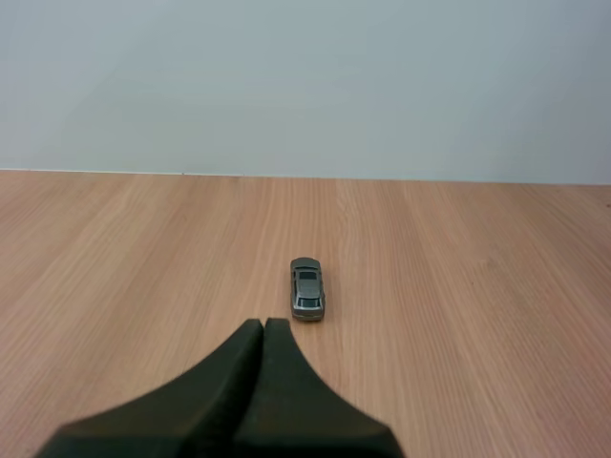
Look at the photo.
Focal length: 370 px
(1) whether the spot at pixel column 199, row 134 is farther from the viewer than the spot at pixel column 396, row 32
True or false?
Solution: True
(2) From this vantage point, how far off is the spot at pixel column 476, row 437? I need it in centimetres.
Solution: Approx. 21.7 cm
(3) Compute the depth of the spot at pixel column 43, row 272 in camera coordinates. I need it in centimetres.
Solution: Approx. 32.9 cm
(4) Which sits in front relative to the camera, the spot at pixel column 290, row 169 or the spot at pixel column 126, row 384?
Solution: The spot at pixel column 126, row 384
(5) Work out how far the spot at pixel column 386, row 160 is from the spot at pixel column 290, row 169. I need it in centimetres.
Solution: Approx. 12.2 cm
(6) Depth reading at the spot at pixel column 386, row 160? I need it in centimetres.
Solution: Approx. 47.0 cm
